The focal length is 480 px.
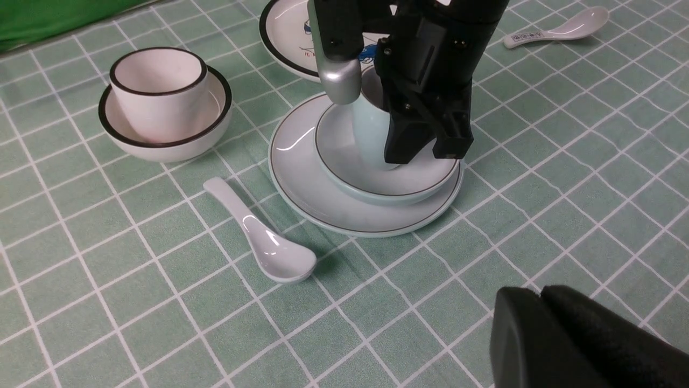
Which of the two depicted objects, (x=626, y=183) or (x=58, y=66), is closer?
(x=626, y=183)

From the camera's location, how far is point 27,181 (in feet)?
1.434

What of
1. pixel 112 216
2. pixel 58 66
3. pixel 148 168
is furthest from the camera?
pixel 58 66

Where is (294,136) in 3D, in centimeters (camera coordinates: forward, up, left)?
(46.5, 6.1, 5.0)

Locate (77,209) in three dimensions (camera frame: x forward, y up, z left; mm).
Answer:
(423, -8, 232)

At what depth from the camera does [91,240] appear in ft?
1.332

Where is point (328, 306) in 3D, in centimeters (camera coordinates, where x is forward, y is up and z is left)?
(38.2, -8.3, 1.4)

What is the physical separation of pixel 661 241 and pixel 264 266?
0.349m

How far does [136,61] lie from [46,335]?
0.757 ft

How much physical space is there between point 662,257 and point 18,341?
521 mm

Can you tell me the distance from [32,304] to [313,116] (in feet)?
0.931

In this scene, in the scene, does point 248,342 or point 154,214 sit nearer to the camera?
point 248,342

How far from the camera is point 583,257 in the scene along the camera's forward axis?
0.420 metres

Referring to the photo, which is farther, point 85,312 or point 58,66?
point 58,66

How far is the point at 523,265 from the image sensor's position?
0.413 metres

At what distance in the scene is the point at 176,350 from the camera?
35.6cm

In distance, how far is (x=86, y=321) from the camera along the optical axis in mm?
365

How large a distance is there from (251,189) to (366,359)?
0.183 metres

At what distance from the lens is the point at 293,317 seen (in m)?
0.375

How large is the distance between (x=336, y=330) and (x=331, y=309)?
17mm

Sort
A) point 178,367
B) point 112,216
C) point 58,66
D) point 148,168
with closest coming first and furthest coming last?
point 178,367, point 112,216, point 148,168, point 58,66

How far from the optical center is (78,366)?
0.347m

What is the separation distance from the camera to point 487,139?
49.7 centimetres
